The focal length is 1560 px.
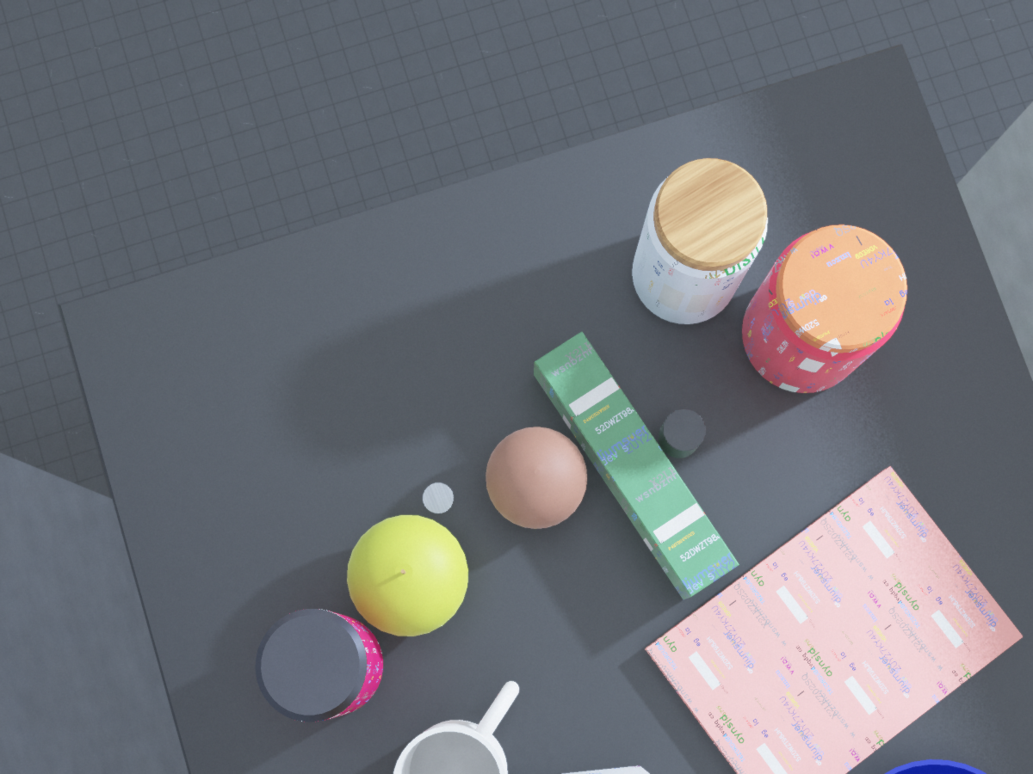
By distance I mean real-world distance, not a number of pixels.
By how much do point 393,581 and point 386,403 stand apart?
0.474 feet

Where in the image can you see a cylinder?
[682, 433]

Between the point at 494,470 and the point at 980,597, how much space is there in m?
0.333

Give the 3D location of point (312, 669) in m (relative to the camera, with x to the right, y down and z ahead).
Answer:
(-0.120, 0.166, 0.919)

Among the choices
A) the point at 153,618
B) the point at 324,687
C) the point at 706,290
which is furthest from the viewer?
the point at 153,618

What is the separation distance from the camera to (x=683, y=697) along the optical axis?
1022 mm

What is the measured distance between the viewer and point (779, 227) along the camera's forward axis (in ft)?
3.583

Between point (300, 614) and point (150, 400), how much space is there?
228 millimetres

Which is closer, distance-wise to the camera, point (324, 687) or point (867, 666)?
point (324, 687)

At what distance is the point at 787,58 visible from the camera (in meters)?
2.083

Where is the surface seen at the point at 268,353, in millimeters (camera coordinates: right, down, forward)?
(-171, -23, 1076)

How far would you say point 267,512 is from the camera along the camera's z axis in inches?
41.62

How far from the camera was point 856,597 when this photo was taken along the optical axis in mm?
1033

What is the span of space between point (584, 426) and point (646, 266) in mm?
112

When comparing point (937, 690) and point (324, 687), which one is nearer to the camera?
point (324, 687)

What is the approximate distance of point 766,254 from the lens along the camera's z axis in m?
1.089

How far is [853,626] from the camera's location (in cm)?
103.0

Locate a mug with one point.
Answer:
(460, 746)

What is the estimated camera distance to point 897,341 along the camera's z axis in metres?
1.078
